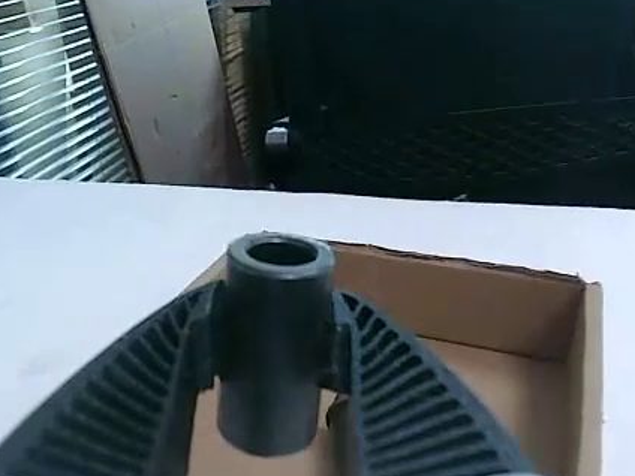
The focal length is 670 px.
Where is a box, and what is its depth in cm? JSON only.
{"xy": [482, 300], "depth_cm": 28.1}
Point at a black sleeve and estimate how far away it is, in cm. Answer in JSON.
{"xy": [277, 364], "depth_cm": 11.9}
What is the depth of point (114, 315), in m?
0.348
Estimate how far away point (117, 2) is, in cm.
110.7
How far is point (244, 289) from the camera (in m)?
0.116
